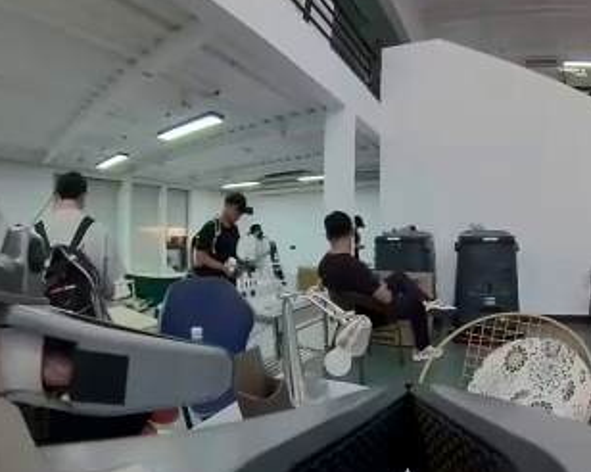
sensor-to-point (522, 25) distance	11 feet
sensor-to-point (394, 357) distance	7 feet
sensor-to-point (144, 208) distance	20 feet
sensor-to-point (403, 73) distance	11 feet
